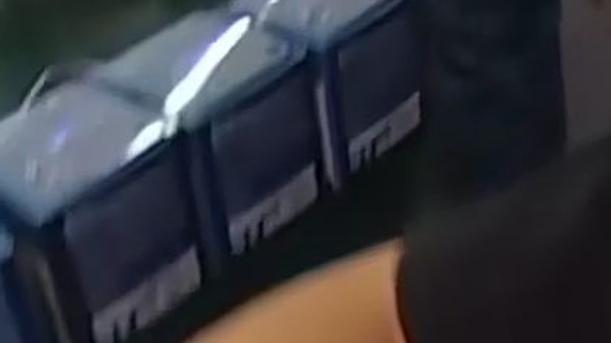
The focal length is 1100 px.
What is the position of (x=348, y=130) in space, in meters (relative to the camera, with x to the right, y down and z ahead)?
(0.023, -0.022, 0.578)

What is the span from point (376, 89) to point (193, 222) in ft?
0.426

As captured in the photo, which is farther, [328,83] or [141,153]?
[328,83]

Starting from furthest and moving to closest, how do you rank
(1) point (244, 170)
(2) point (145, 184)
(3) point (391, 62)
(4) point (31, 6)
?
1. (4) point (31, 6)
2. (3) point (391, 62)
3. (1) point (244, 170)
4. (2) point (145, 184)

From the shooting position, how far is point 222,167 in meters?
0.524

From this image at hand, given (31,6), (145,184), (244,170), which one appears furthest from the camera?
(31,6)

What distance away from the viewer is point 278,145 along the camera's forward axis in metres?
0.548

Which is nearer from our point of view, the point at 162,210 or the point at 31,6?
the point at 162,210

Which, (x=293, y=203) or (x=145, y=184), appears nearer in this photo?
(x=145, y=184)

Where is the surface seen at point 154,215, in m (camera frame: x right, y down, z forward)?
(-0.068, 0.020, 0.499)

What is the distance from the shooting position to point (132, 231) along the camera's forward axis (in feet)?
1.610

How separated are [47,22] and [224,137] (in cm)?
36.8

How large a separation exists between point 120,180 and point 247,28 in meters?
0.140

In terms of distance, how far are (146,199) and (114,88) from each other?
0.241 ft

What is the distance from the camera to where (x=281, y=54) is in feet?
1.774

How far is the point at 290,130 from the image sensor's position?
54.9 cm

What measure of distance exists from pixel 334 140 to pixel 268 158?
0.146 feet

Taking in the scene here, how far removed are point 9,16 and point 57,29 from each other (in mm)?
39

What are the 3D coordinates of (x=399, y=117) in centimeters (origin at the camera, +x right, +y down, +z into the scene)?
(5.3, -3.0, 61.2)

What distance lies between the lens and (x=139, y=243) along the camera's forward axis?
496 mm

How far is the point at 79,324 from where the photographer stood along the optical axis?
0.489m

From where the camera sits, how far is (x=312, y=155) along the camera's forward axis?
1.869 feet

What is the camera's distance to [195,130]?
1.635 ft
